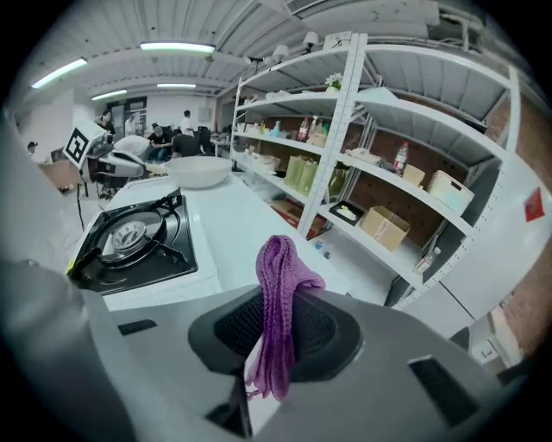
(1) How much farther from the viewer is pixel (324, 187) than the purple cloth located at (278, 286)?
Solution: about 83.9 cm
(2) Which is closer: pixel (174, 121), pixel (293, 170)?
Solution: pixel (293, 170)
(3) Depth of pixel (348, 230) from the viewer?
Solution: about 84.3 cm
